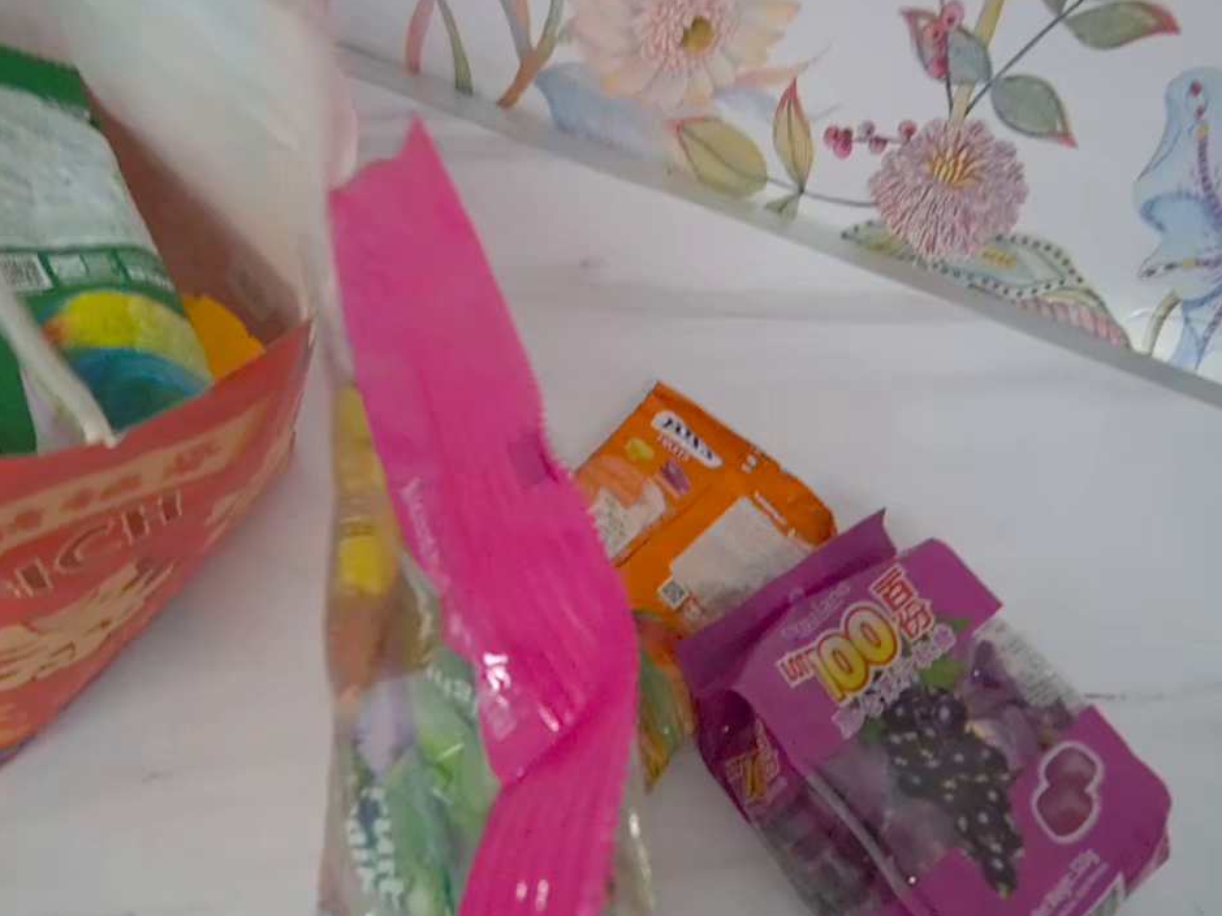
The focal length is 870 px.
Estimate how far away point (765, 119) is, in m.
0.55
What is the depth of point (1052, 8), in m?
0.46
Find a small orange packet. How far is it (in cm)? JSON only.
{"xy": [708, 519], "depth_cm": 42.7}
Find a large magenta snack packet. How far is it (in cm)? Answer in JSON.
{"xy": [951, 802], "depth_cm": 33.9}
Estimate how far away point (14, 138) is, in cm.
25.4
